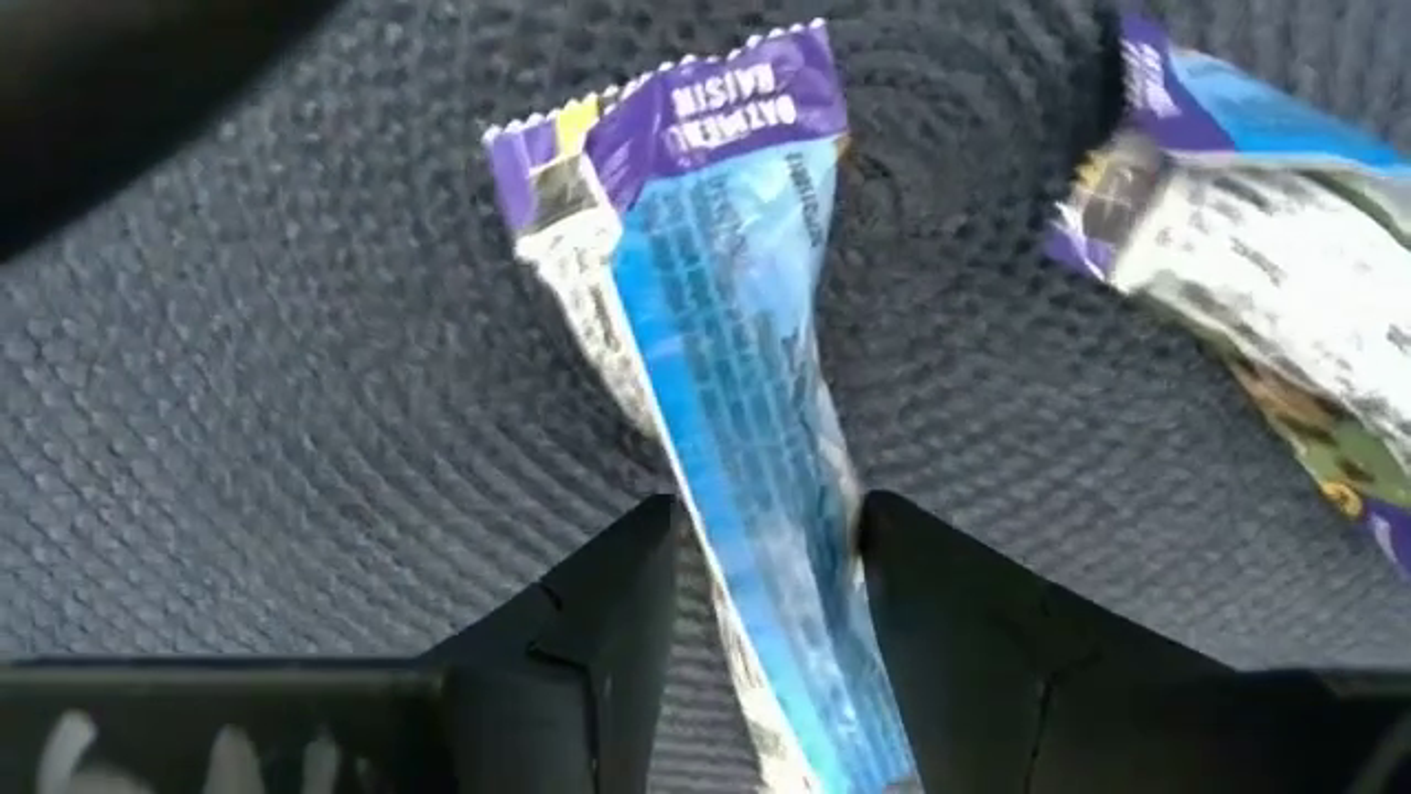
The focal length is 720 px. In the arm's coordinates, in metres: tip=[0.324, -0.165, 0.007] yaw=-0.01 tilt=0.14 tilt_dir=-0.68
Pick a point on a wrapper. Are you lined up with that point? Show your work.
Wrapper: at (761, 519)
Where the gripper would land: (777, 528)
Error right in the picture ≈ -0.003 m
Error up in the picture ≈ 0.005 m
Picture right, in the arm's axes = (cos(yaw), sin(yaw)) = (cos(-0.01), sin(-0.01)) = (1.000, -0.010)
Picture up, in the arm's axes = (-sin(yaw), cos(yaw)) = (0.010, 1.000)
Move = error right × picture right + error up × picture up = -0.003 × (1.000, -0.010) + 0.005 × (0.010, 1.000) = (-0.003, 0.005) m
Target = tip + move = (0.324, -0.165) + (-0.003, 0.005) = (0.321, -0.160) m
Length of the move = √((-0.003)² + 0.005²) = 0.006 m
Lined up (within 0.02 m)? 0.006 < 0.02, so yes
